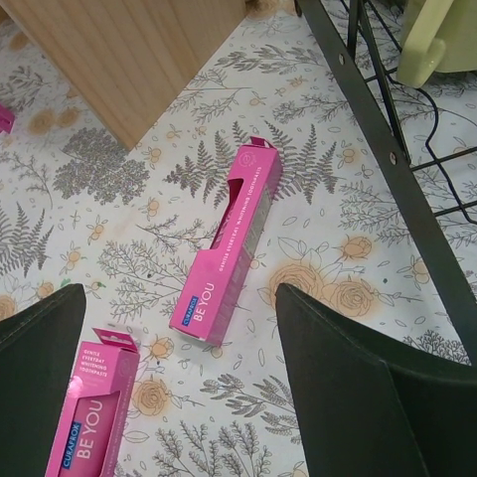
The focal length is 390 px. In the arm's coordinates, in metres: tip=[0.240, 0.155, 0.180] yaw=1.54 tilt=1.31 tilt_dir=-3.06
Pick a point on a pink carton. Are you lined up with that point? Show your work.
Pink carton: at (207, 302)
Going straight down, the gripper lands at: (261, 353)
Offset right in the image ≈ -0.030 m
Offset up in the image ≈ 0.032 m
Image right, in the arm's axes = (cos(yaw), sin(yaw)) = (cos(1.54), sin(1.54)) = (0.031, 1.000)
Image up, in the arm's axes = (-sin(yaw), cos(yaw)) = (-1.000, 0.031)
Move = offset right × image right + offset up × image up = -0.030 × (0.031, 1.000) + 0.032 × (-1.000, 0.031) = (-0.033, -0.029) m
New position = tip + move = (0.240, 0.155) + (-0.033, -0.029) = (0.207, 0.126) m
Distance to move = √((-0.033)² + (-0.029)²) = 0.044 m
Lined up (within 0.02 m)? 0.044 ≥ 0.02, so no
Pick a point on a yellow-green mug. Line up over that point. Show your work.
Yellow-green mug: at (450, 35)
Going straight down, the gripper lands at: (261, 353)
Offset right in the image ≈ 0.154 m
Offset up in the image ≈ 0.191 m
Image right, in the arm's axes = (cos(yaw), sin(yaw)) = (cos(1.54), sin(1.54)) = (0.031, 1.000)
Image up, in the arm's axes = (-sin(yaw), cos(yaw)) = (-1.000, 0.031)
Move = offset right × image right + offset up × image up = 0.154 × (0.031, 1.000) + 0.191 × (-1.000, 0.031) = (-0.186, 0.160) m
New position = tip + move = (0.240, 0.155) + (-0.186, 0.160) = (0.054, 0.315) m
Distance to move = √((-0.186)² + 0.160²) = 0.245 m
Lined up to begin with (within 0.02 m)? 0.245 ≥ 0.02, so no
